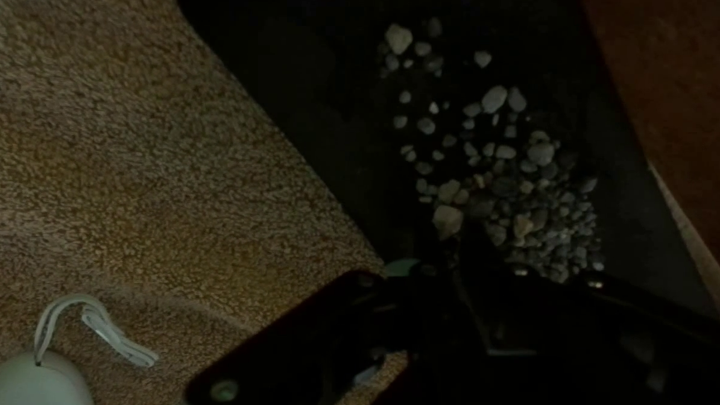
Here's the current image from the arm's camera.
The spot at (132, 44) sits 164 mm from the camera.
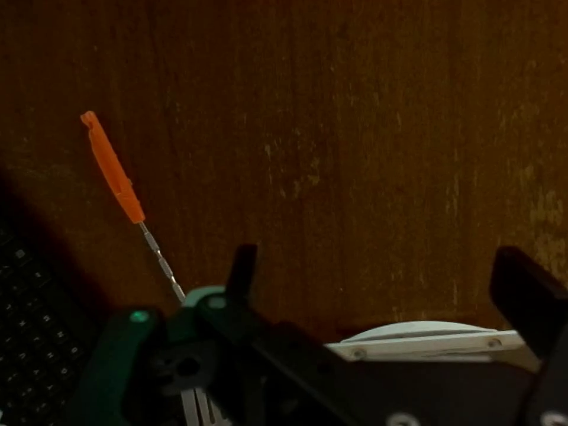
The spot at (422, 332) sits 394 mm from the camera.
